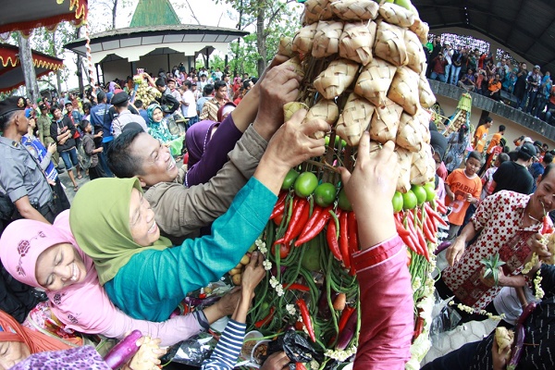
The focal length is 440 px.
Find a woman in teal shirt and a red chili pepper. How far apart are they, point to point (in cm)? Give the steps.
Woman in teal shirt: pixel (195, 259), depth ≈ 114.1 cm
Red chili pepper: pixel (344, 240), depth ≈ 114.1 cm
Gap in the image plane ≈ 38.7 cm
Depth gap = 114.1 - 114.1 = 0.0 cm
Straight-line distance = √(gap in the image plane² + depth gap²) = √(38.7² + 0.0²) = 38.7 cm
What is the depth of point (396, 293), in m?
1.056
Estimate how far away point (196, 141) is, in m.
1.578
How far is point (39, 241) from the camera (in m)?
1.199
